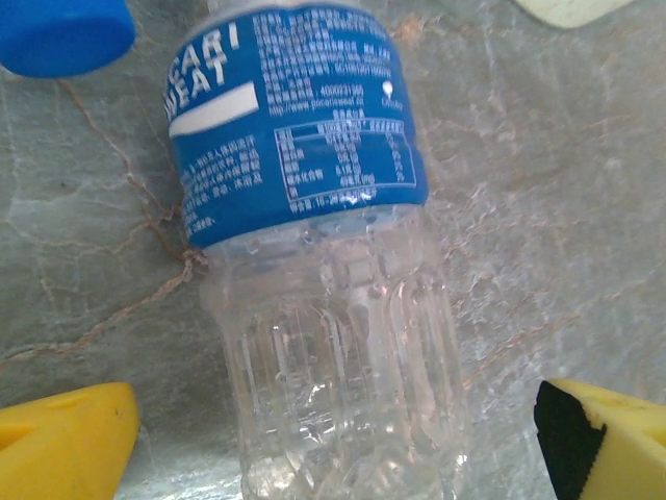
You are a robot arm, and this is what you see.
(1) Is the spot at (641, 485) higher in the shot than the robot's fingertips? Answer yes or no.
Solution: No
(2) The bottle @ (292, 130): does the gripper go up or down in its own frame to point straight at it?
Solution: Up
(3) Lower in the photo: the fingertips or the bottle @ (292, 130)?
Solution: The fingertips
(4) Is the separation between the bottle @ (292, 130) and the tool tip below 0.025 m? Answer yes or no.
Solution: No
